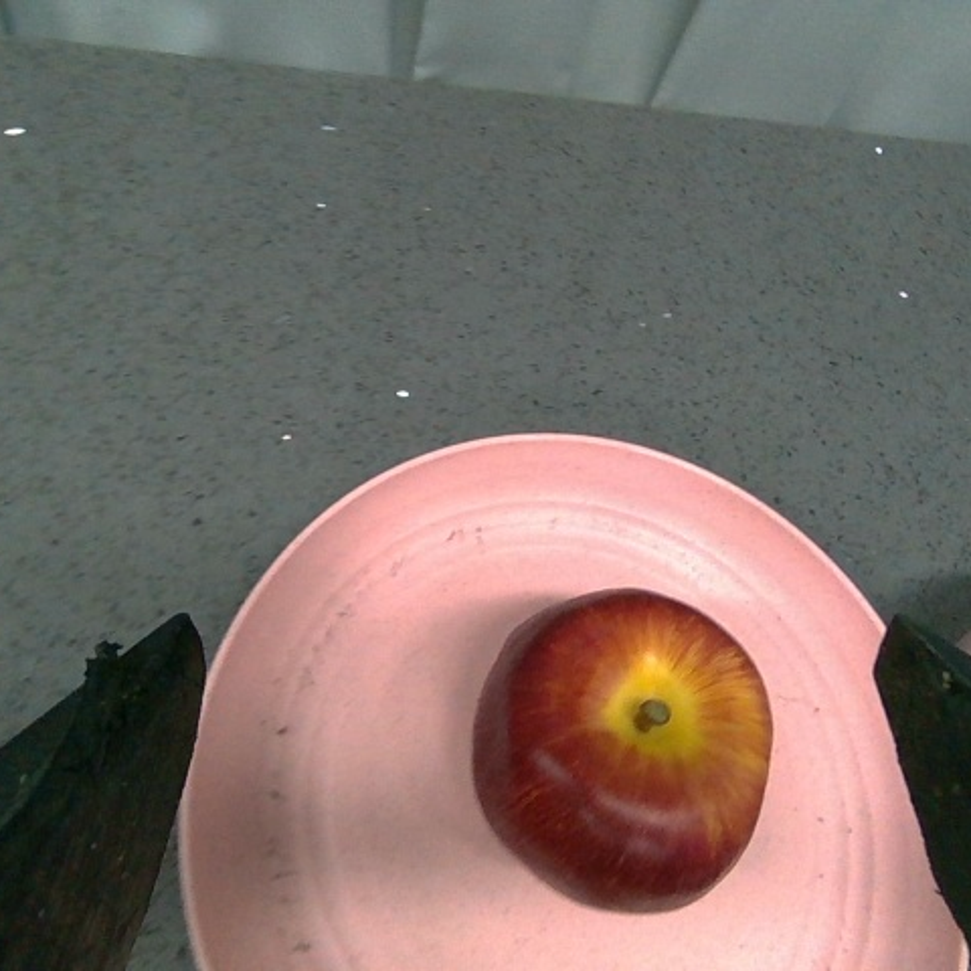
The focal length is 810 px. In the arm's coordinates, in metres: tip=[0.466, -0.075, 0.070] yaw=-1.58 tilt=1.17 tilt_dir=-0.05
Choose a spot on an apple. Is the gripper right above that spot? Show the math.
Apple: pixel (622, 753)
Going straight down, the gripper lands at: (427, 894)
Gap right in the image ≈ 0.039 m
Gap up in the image ≈ 0.017 m
Image right, in the arm's axes = (cos(yaw), sin(yaw)) = (cos(-1.58), sin(-1.58)) = (-0.009, -1.000)
Image up, in the arm's axes = (-sin(yaw), cos(yaw)) = (1.000, -0.009)
Move = gap right × image right + gap up × image up = 0.039 × (-0.009, -1.000) + 0.017 × (1.000, -0.009) = (0.017, -0.039) m
New position = tip + move = (0.466, -0.075) + (0.017, -0.039) = (0.483, -0.114) m
Distance to move = √(0.017² + (-0.039)²) = 0.043 m
Lined up (within 0.02 m)? 0.043 ≥ 0.02, so no
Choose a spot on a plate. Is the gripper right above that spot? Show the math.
Plate: pixel (338, 844)
Going straight down, the gripper lands at: (427, 894)
Gap right in the image ≈ -0.026 m
Gap up in the image ≈ 0.012 m
Image right, in the arm's axes = (cos(yaw), sin(yaw)) = (cos(-1.58), sin(-1.58)) = (-0.009, -1.000)
Image up, in the arm's axes = (-sin(yaw), cos(yaw)) = (1.000, -0.009)
Move = gap right × image right + gap up × image up = -0.026 × (-0.009, -1.000) + 0.012 × (1.000, -0.009) = (0.012, 0.026) m
New position = tip + move = (0.466, -0.075) + (0.012, 0.026) = (0.478, -0.049) m
Distance to move = √(0.012² + 0.026²) = 0.029 m
Lined up (within 0.02 m)? 0.029 ≥ 0.02, so no
